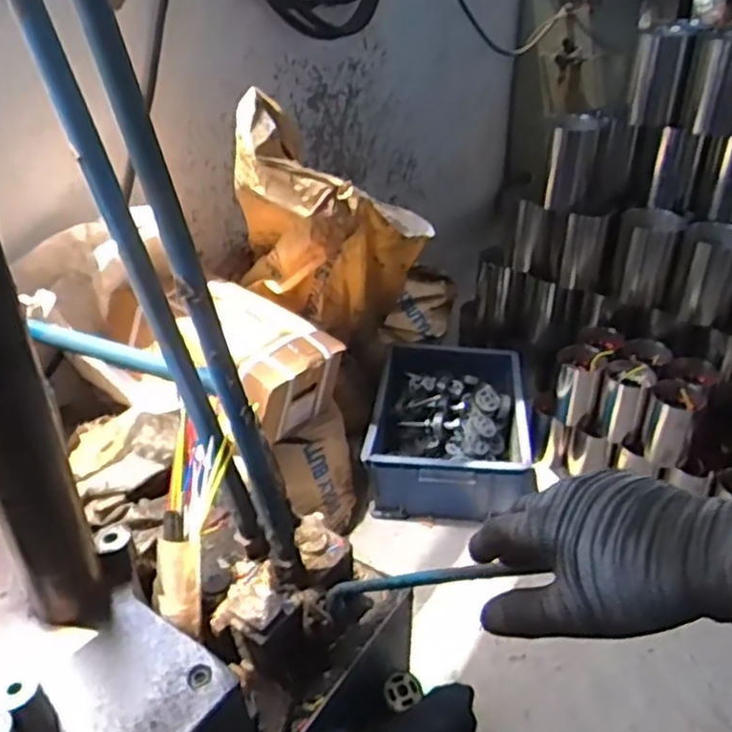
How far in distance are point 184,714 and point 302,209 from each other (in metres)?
0.742

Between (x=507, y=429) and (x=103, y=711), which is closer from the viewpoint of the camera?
(x=103, y=711)

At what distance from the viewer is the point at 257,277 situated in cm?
138.5

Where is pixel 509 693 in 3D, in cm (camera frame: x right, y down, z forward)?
(20.5, 46.6, 101.0)

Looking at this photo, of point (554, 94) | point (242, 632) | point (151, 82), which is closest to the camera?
point (242, 632)

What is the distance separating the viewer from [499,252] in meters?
1.471

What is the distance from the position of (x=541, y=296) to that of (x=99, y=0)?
1102 millimetres

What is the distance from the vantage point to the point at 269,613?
0.742 meters

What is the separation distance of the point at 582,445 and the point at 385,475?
1.268ft

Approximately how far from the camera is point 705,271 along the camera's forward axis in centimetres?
122.1

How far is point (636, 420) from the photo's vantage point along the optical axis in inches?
48.46

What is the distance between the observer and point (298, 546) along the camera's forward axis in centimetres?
80.1

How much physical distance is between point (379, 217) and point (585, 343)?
0.479 m

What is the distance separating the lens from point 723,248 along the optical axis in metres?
1.218

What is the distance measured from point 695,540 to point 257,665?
0.537 metres

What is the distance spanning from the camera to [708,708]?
3.255ft

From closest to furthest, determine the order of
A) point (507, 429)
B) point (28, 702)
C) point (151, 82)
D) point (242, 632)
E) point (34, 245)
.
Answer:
point (28, 702) < point (242, 632) < point (34, 245) < point (151, 82) < point (507, 429)

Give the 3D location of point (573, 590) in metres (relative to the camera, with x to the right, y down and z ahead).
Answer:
(0.109, 0.118, 0.371)

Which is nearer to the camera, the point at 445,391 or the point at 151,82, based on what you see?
the point at 151,82

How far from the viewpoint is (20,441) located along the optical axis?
53.6 centimetres

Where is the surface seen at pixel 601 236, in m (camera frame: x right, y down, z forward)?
(0.445, -0.245, 1.301)

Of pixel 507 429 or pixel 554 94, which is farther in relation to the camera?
pixel 554 94

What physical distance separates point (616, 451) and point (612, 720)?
0.462m
